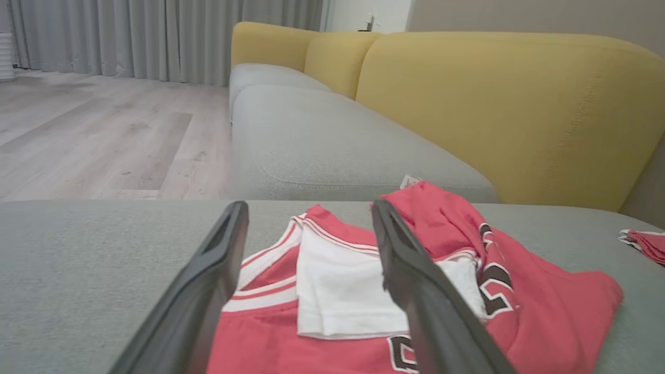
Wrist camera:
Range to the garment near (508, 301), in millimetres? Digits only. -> 217
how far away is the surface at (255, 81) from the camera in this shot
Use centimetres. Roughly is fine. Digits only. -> 159
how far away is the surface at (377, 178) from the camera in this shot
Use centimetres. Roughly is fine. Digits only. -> 63
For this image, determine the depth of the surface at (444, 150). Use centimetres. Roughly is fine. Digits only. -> 89
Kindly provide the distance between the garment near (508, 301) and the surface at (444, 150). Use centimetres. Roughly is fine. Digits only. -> 72
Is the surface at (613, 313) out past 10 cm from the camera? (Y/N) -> Y
